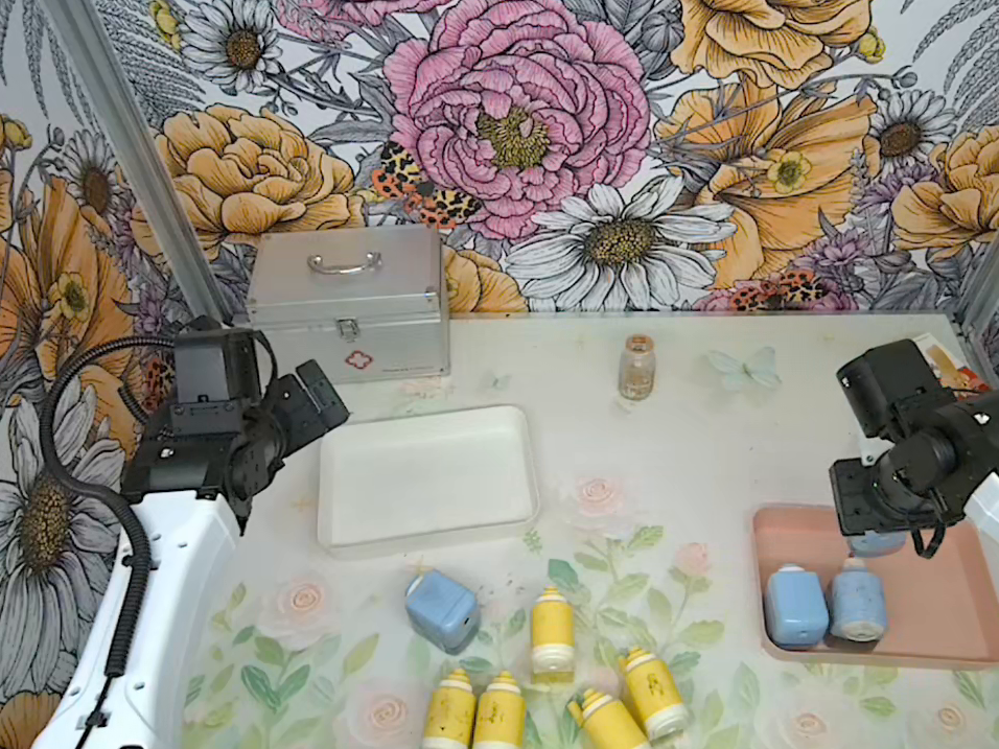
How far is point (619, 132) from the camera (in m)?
1.036
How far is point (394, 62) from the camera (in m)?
0.959
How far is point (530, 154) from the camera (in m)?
1.058
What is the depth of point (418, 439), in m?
1.084
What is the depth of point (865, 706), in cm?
86.5
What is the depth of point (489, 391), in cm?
116.1
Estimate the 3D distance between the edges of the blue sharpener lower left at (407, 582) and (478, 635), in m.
0.097
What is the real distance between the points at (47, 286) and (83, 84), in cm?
25.3
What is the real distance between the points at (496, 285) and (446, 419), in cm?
25.8
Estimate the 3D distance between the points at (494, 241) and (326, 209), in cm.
24.2
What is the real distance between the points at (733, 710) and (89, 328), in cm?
86.5
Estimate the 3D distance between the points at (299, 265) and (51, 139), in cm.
30.8
